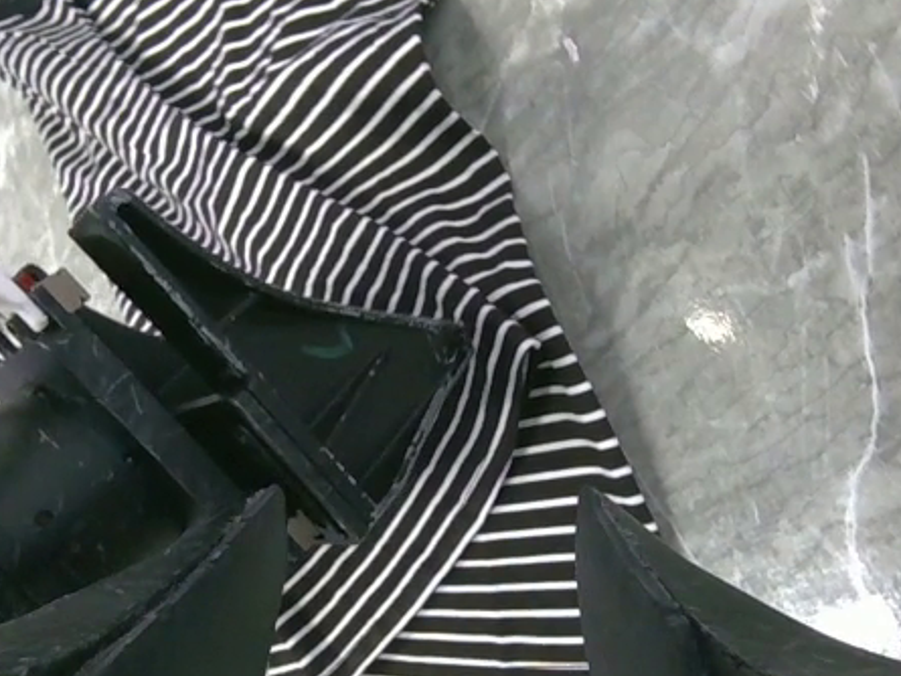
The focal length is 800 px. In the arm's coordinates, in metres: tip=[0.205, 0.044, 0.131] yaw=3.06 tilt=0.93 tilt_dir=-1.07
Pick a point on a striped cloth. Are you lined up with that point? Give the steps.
Striped cloth: pixel (233, 75)
Spot straight below the gripper: (682, 423)
Gap right in the image ≈ -0.207 m
Gap up in the image ≈ 0.137 m
Image right, in the arm's axes = (cos(yaw), sin(yaw)) = (cos(3.06), sin(3.06)) = (-0.997, 0.082)
Image up, in the arm's axes = (-sin(yaw), cos(yaw)) = (-0.082, -0.997)
Move = gap right × image right + gap up × image up = -0.207 × (-0.997, 0.082) + 0.137 × (-0.082, -0.997) = (0.195, -0.154) m
Goal = tip + move = (0.205, 0.044) + (0.195, -0.154) = (0.400, -0.110) m
Length of the move = √(0.195² + (-0.154)²) = 0.248 m
Lined up (within 0.02 m)? 0.248 ≥ 0.02, so no
